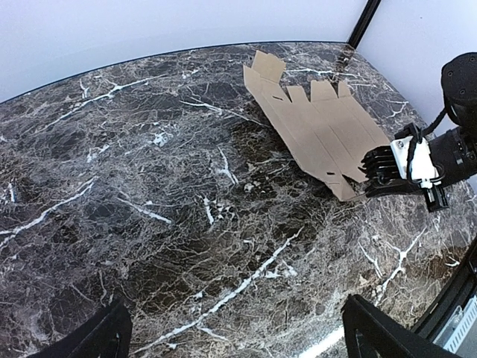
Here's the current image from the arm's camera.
Q1. How far forward is the cardboard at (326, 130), measured from the fingertips along where the gripper points, in mm?
A1. roughly 405 millimetres

Q2. On which side, left or right, of the fingers is the cardboard?
A2. right

